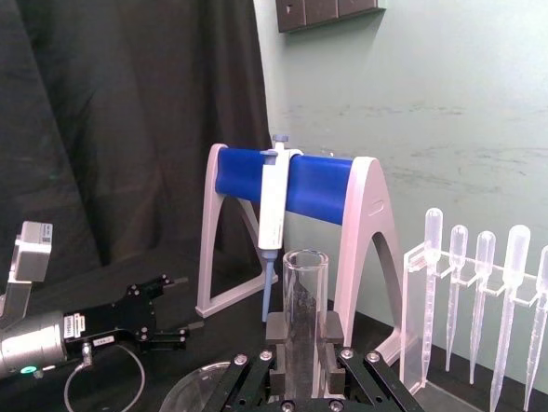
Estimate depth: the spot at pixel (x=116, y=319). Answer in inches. The range from the camera to the spot at pixel (x=116, y=319) is 16.6 in.
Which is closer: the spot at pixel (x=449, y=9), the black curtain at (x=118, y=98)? Of the spot at pixel (x=449, y=9) and the black curtain at (x=118, y=98), the one in front from the camera's view is the spot at pixel (x=449, y=9).
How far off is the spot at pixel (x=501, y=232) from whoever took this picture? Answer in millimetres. The distance from the camera to the spot at pixel (x=501, y=232) is 669 mm.
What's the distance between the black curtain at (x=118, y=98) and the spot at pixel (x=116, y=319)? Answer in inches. The vector from the black curtain at (x=118, y=98) to the spot at pixel (x=116, y=319) has a length of 20.6 in.
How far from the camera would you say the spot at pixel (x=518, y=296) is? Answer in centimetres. The spot at pixel (x=518, y=296) sits 28.8 cm from the camera.
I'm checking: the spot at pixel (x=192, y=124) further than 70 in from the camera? No
